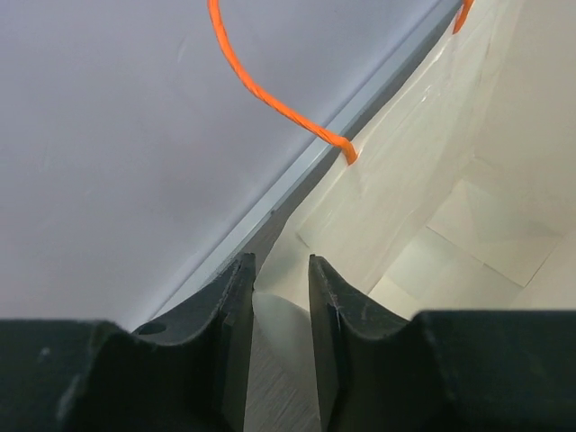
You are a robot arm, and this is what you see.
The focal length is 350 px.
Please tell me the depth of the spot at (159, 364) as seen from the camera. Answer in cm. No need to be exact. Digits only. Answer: 4
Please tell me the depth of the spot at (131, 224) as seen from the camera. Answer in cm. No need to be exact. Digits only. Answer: 34
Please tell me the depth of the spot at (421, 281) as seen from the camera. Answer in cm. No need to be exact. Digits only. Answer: 35
